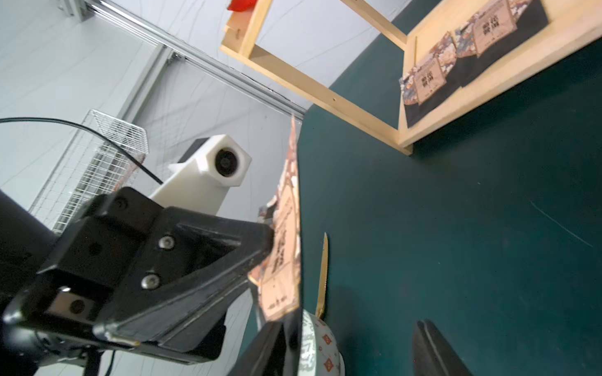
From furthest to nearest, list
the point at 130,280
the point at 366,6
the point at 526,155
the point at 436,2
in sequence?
the point at 436,2, the point at 366,6, the point at 526,155, the point at 130,280

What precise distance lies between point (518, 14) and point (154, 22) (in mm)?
776

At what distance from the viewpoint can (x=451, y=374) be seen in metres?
0.07

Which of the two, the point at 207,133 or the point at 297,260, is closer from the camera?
the point at 297,260

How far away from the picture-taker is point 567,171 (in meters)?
0.17

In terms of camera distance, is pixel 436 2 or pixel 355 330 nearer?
pixel 355 330

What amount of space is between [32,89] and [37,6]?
18.0 cm

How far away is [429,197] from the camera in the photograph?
273mm

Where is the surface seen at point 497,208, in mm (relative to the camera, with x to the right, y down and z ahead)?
(159, 15, 202)

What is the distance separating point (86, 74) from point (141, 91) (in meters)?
0.10

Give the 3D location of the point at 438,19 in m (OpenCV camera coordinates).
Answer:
(0.181, -0.205, 0.335)

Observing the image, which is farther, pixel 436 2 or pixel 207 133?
pixel 207 133

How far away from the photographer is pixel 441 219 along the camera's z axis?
248mm

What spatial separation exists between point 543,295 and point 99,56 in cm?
89.0

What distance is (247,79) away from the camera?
2.652 ft

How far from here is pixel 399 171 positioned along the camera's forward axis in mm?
333

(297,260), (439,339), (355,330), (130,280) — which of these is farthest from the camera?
(355,330)

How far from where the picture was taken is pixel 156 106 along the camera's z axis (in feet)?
2.44

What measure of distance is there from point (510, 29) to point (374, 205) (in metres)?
0.22

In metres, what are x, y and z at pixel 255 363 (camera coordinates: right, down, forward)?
(-0.011, 0.043, 0.076)

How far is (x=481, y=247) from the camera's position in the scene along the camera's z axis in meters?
0.20

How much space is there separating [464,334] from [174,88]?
80.0 cm

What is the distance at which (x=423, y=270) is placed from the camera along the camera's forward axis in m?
0.25
